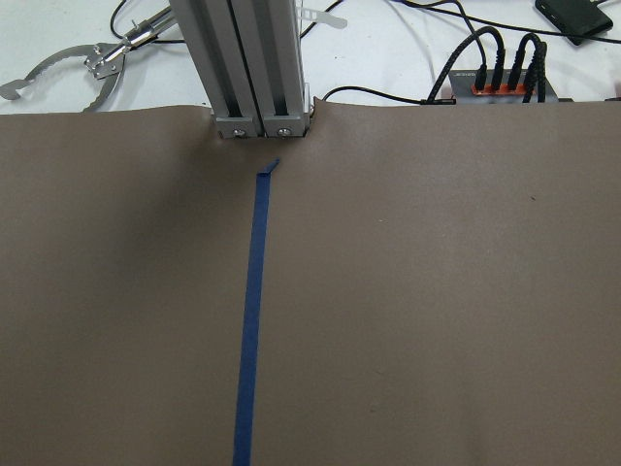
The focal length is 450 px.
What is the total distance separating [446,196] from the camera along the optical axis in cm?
31.1

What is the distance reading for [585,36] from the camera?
1.569 feet

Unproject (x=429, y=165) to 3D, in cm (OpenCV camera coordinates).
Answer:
(8.4, -4.7, 32.1)

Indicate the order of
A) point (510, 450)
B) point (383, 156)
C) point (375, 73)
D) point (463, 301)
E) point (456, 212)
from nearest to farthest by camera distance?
1. point (510, 450)
2. point (463, 301)
3. point (456, 212)
4. point (383, 156)
5. point (375, 73)

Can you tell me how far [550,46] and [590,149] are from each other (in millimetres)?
229

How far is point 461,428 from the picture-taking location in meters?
0.253

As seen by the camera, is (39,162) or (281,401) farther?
(39,162)

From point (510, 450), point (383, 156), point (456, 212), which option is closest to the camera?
point (510, 450)

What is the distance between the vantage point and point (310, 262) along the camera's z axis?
0.976ft

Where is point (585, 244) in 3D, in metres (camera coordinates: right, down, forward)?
(0.178, 0.008, 0.291)

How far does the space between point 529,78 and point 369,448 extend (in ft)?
1.155

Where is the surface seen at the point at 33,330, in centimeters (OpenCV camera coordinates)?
(-18.1, 6.4, 29.1)

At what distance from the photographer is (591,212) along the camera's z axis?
30.0 cm

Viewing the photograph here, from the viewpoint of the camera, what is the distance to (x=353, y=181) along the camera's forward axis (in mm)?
319

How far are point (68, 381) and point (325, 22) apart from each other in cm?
44.8

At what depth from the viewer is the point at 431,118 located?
1.102ft

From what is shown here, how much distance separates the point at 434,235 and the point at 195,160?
0.592 feet

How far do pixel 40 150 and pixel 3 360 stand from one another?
0.520 feet

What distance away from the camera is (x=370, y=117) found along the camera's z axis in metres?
0.340

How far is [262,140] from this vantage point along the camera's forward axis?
0.335 meters

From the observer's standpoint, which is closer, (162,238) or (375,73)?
(162,238)

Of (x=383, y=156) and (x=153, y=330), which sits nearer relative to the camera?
(x=153, y=330)

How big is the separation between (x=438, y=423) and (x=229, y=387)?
123mm
